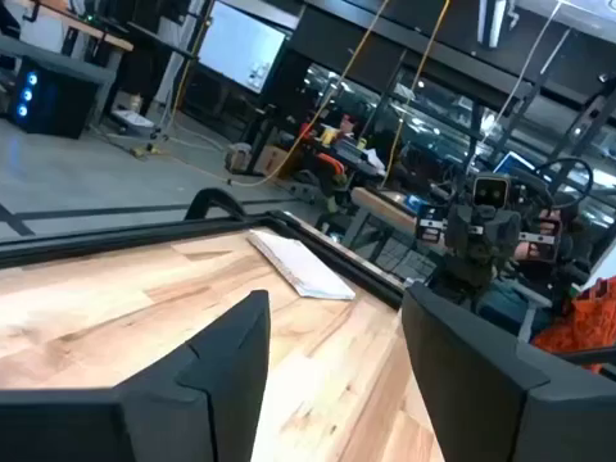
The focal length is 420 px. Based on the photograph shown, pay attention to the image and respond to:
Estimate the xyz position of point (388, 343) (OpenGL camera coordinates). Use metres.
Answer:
(0.118, -0.167, -0.616)

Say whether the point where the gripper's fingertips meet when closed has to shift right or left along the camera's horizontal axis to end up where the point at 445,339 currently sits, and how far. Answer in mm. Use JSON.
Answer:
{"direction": "right", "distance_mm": 20}

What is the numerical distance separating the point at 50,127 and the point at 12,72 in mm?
502

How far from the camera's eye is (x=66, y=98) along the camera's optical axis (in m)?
3.048

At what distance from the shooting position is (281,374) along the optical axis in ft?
1.387

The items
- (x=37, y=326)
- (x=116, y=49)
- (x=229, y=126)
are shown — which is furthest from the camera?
(x=229, y=126)

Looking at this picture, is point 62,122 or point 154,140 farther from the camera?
point 154,140

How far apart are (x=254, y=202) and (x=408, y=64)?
2.103 meters

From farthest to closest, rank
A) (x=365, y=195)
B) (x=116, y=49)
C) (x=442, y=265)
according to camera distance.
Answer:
(x=116, y=49), (x=365, y=195), (x=442, y=265)

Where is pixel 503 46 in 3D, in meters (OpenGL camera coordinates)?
(1.907, 1.796, -4.089)

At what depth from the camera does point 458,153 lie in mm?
4219

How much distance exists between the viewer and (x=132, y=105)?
4.167 meters

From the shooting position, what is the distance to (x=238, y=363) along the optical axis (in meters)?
0.070

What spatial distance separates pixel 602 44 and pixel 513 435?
502.6cm

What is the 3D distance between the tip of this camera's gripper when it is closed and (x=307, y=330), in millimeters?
438

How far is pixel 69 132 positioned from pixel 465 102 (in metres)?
3.609

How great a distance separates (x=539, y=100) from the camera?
13.268 feet

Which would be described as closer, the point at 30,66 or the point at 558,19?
the point at 30,66

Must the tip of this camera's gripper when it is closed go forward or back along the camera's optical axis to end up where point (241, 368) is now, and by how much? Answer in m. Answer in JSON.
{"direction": "back", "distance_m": 0.037}

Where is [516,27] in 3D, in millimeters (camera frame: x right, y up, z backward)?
(2015, 1967, -4055)

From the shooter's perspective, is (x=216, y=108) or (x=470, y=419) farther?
(x=216, y=108)

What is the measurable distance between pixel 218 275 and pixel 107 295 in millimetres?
171

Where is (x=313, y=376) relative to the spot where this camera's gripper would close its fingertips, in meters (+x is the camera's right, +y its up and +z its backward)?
(-0.002, -0.136, -0.335)

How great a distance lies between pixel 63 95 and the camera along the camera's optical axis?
3.018m

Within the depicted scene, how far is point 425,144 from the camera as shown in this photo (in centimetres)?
427.1

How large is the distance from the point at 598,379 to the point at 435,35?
4757mm

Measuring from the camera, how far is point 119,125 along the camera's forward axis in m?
3.957
